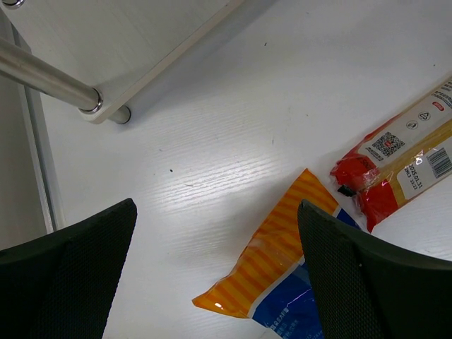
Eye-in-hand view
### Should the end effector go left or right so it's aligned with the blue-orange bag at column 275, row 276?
right

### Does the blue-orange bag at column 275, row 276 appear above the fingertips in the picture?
no

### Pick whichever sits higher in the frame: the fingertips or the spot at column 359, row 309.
the fingertips

